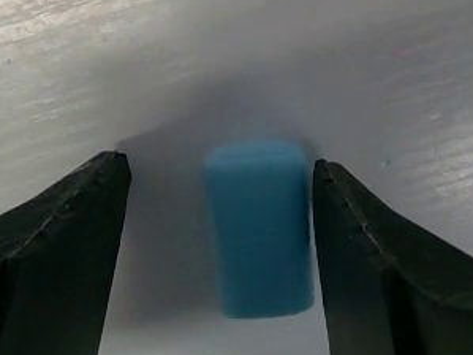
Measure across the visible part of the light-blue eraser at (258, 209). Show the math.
Actual size ≈ 4.3 cm
Edge pixels: (252, 141), (268, 316)
Apparent size = √((268 - 252)² + (316 - 141)²) = 176 px
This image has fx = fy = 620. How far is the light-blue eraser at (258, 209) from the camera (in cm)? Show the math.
Depth = focal length × actual size / apparent size = 620 × 4.3 / 176 = 15.1 cm
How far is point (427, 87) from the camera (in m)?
0.152
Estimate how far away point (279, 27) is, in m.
0.148
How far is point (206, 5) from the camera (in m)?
0.147
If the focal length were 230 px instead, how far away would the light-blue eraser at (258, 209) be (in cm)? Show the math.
Depth = focal length × actual size / apparent size = 230 × 4.3 / 176 = 5.6 cm
